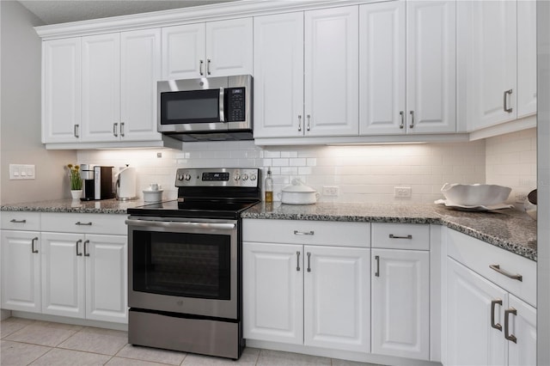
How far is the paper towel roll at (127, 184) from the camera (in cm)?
258.4
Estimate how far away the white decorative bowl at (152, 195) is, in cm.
232.4
